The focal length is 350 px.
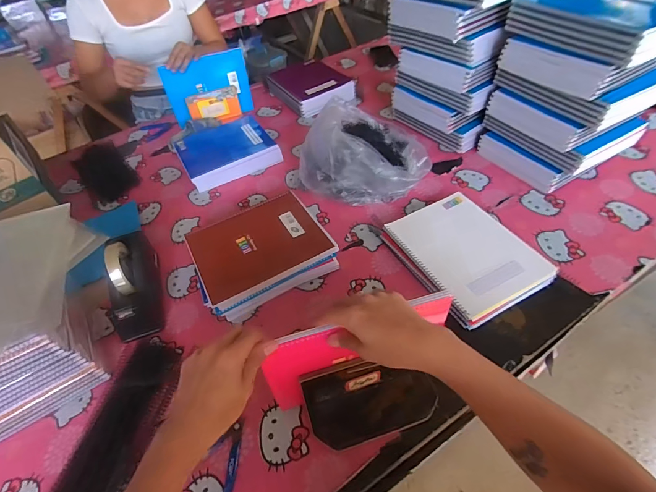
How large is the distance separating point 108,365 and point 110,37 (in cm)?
104.3

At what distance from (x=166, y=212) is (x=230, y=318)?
39.8 centimetres

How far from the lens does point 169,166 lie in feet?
3.431

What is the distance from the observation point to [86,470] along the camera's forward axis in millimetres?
517

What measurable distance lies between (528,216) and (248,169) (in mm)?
704

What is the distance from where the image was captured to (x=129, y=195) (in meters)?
0.958

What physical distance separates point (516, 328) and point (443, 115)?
1.892 ft

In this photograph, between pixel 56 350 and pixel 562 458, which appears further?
pixel 56 350

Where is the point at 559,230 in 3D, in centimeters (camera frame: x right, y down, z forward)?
(49.1, -3.6, 79.0)

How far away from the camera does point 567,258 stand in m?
0.753

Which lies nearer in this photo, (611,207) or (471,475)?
(611,207)

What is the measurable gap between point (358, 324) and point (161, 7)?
4.079ft

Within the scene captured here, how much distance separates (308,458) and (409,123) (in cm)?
89.9

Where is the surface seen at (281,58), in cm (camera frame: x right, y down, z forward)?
(-33.9, -133.5, 243.7)

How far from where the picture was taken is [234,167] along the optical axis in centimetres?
95.3

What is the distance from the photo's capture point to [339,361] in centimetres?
49.0

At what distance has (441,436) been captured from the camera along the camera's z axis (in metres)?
0.571

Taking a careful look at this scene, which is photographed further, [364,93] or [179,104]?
[364,93]

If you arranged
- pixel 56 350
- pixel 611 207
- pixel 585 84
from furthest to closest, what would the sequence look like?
1. pixel 611 207
2. pixel 585 84
3. pixel 56 350

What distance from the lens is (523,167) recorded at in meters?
0.885

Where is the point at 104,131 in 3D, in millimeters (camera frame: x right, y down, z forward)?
(-1566, -805, 2337)

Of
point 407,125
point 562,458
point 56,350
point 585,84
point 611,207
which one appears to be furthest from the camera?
point 407,125

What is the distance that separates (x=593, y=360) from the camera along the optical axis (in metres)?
1.567
